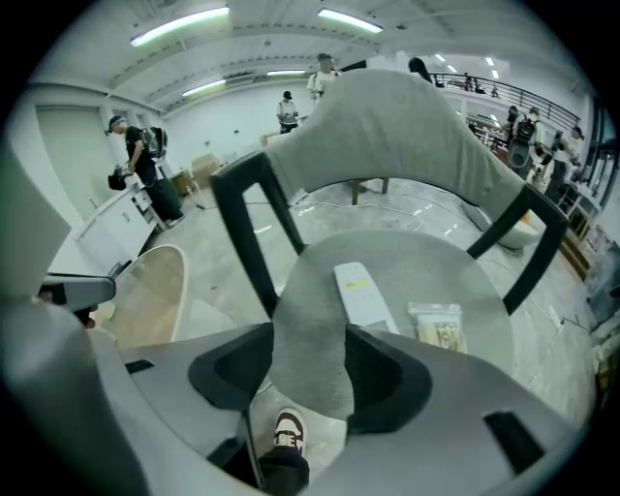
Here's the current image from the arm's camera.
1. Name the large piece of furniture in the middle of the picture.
A grey chair with dark armrests.
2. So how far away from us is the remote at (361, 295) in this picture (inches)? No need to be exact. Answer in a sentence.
The distance from the camera to the remote at (361, 295) is 8 inches.
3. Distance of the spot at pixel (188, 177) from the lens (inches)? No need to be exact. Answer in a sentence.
The photo places the spot at pixel (188, 177) at a depth of 104 inches.
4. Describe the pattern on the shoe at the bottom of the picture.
The shoe has a patchwork of dark and light panels with pale laces.
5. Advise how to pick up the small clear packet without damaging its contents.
Grip it gently, without squeezing hard.
